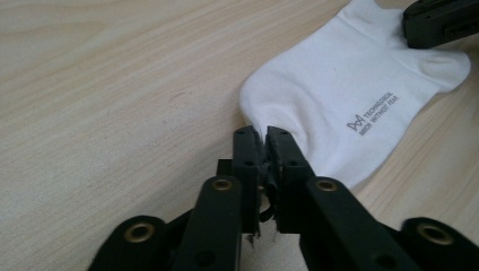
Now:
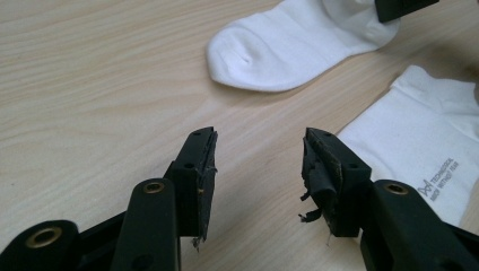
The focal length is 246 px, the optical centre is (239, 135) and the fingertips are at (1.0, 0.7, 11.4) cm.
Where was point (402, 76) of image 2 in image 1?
[348, 5]
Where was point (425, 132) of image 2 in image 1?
[365, 66]
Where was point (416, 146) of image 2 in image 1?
[353, 80]
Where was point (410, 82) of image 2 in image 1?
[356, 13]
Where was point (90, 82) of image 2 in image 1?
out of view
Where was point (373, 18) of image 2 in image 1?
out of view
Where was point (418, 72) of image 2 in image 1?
[365, 2]
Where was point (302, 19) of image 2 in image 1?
out of view
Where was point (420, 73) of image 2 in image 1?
[368, 3]
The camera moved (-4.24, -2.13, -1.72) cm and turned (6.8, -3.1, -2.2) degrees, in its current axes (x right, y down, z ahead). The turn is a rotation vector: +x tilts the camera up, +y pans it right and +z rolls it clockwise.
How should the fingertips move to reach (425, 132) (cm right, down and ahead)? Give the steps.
In image 1: (365, 66)
Lens distortion: small
Without the rotation = (365, 66) rotated by (-6.8, 3.1, 2.2) degrees = (381, 100)
Disparity in x = 381 - 425 = -44 px
Pixels from centre = 381 - 239 = 142 px
Depth = (focal length × move right - pixels from centre × move ahead) / disparity = (246 × (-4.24) - 142 × (-1.72)) / (-44) = (-1043.04 - (-244.24)) / (-44) = -798.8 / (-44) = 18.2 cm
Right of the camera = (x - centre x) × depth / focal length = (425 - 239) × 18.2 / 246 = 13.8 cm
Down from the camera = (y - centre y) × depth / focal length = (132 - 135) × 18.2 / 246 = -0.2 cm
Offset = (right, down, depth) - fingertips = (13.8, -0.2, 18.2) - (1.0, 0.7, 11.4) = (12.8, -0.9, 6.8) cm
If I closed now, would that point be between the fingertips? no
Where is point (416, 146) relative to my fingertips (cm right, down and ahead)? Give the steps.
In image 1: (353, 80)
Lens distortion: small
Without the rotation = (353, 80) rotated by (-6.8, 3.1, 2.2) degrees = (369, 114)
Disparity in x = 369 - 416 = -47 px
Pixels from centre = 369 - 239 = 130 px
Depth = (focal length × move right - pixels from centre × move ahead) / disparity = (246 × (-4.24) - 130 × (-1.72)) / (-47) = (-1043.04 - (-223.6)) / (-47) = -819.44 / (-47) = 17.4 cm
Right of the camera = (x - centre x) × depth / focal length = (416 - 239) × 17.4 / 246 = 12.5 cm
Down from the camera = (y - centre y) × depth / focal length = (146 - 135) × 17.4 / 246 = 0.8 cm
Offset = (right, down, depth) - fingertips = (12.5, 0.8, 17.4) - (1.0, 0.7, 11.4) = (11.5, 0.1, 6.0) cm
If I closed now, would that point be between the fingertips? no
